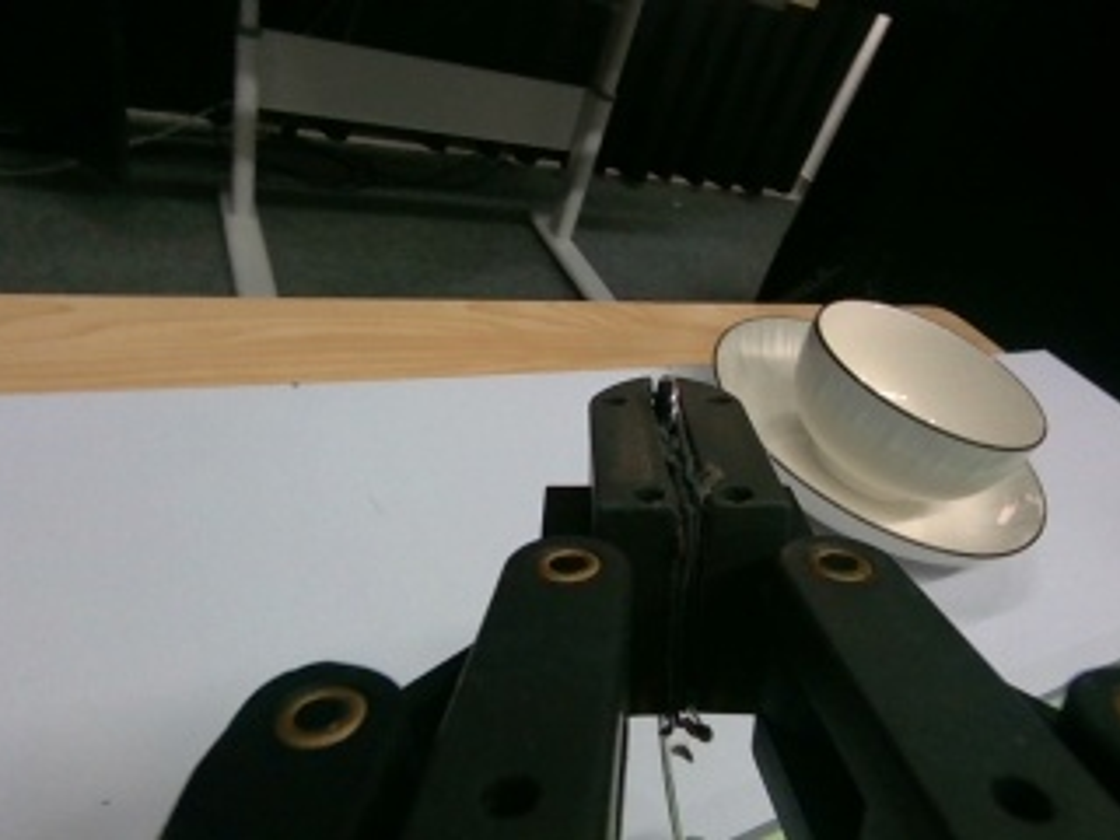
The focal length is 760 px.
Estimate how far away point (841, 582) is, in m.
0.071
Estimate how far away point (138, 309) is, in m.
0.358
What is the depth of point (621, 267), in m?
2.013
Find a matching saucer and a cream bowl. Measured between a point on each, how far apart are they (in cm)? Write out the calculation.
Matching saucer: at (988, 519), depth ≈ 36.4 cm
Cream bowl: at (911, 456), depth ≈ 32.3 cm
Difference in the image plane ≈ 6.4 cm
Depth difference = 36.4 - 32.3 = 4.1 cm
Straight-line distance = sqrt(difference in the image plane^2 + depth difference^2) = sqrt(6.4^2 + 4.1^2) = 7.6 cm
